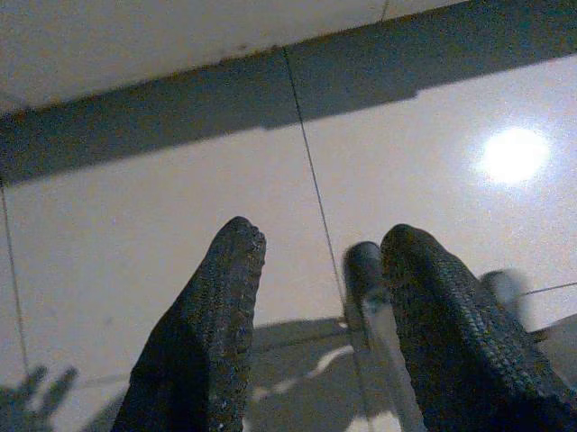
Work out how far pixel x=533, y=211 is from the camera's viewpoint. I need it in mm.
About 616 millimetres.

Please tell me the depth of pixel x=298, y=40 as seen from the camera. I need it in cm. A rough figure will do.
Approximately 56 centimetres.

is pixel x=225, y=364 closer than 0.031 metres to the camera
no

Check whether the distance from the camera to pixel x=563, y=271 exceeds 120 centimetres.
no

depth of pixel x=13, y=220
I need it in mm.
Depth: 647 millimetres.

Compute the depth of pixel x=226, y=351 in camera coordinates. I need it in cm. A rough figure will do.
7 centimetres or so.

